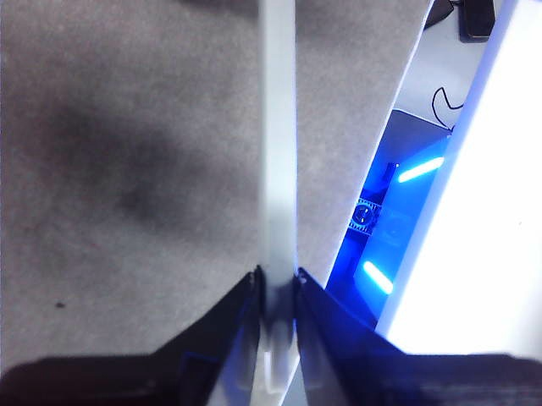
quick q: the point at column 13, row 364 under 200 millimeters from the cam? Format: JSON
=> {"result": false}
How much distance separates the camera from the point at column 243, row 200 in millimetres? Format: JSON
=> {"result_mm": 250}
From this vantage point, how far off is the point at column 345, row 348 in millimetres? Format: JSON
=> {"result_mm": 80}
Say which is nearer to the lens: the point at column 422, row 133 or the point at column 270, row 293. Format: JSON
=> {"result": "point at column 270, row 293"}
